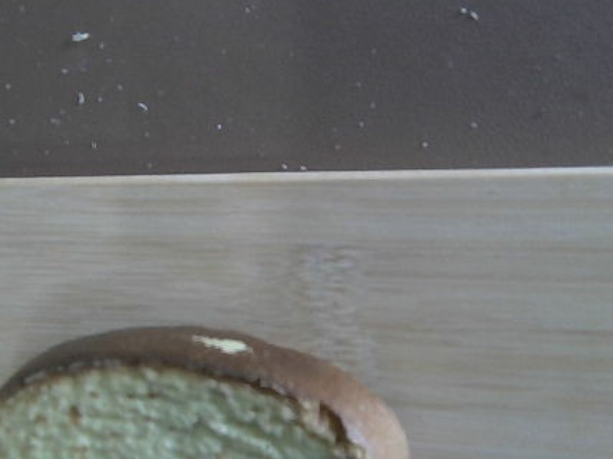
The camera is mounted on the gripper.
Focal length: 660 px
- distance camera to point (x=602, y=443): 0.153 meters
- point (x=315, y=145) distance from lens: 0.174 meters
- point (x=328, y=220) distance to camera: 0.159 meters
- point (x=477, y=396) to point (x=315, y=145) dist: 0.074 meters
